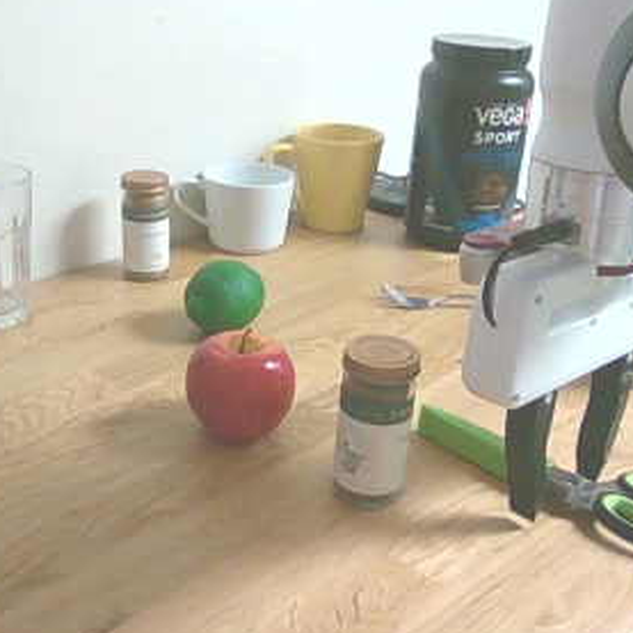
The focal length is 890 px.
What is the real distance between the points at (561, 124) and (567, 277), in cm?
8.4
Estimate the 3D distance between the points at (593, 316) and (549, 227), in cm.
6.7
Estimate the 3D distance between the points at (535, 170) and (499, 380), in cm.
12.4
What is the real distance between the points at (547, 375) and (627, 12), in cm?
19.5
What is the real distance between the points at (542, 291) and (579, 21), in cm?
14.1
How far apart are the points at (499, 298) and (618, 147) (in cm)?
11.3
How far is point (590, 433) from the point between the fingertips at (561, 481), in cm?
4.4
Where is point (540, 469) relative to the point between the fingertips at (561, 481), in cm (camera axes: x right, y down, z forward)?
-2.8, -1.6, -4.7
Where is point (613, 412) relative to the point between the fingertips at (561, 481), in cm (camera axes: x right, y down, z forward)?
3.6, -4.5, 0.2
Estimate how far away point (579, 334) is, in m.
0.514
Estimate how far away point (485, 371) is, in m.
0.491
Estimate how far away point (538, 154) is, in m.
0.506
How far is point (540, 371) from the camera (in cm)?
49.7
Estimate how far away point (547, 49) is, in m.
0.489
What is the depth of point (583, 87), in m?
0.469
